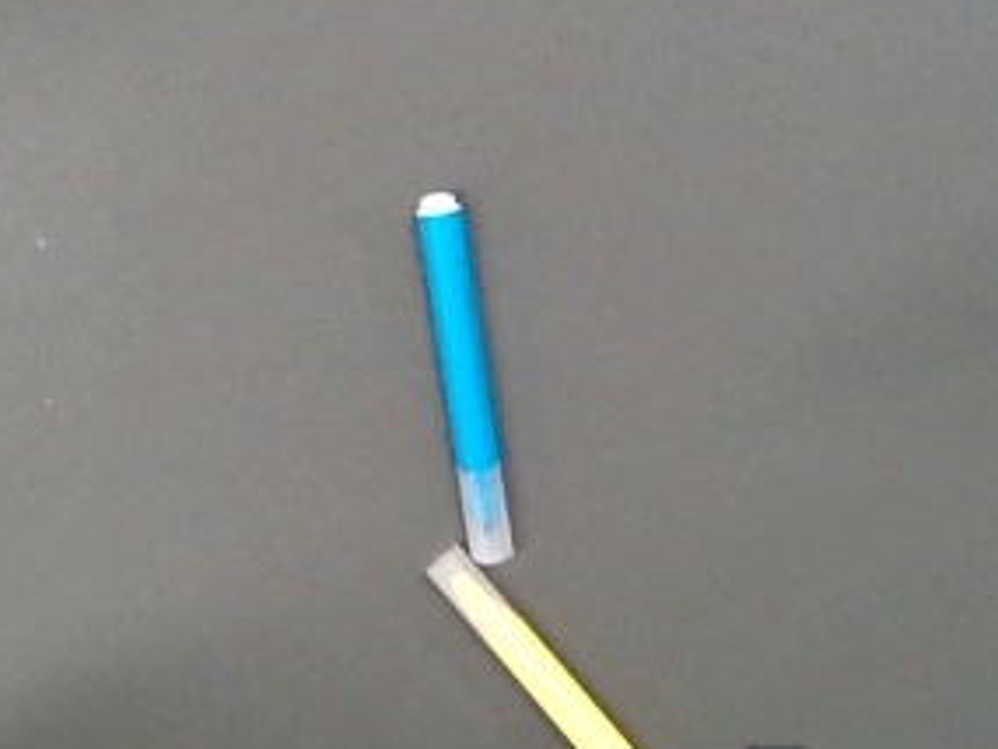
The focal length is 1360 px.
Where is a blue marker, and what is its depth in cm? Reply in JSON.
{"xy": [442, 229], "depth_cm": 46.6}
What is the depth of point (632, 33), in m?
0.463
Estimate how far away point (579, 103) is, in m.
0.468
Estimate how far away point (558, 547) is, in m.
0.495
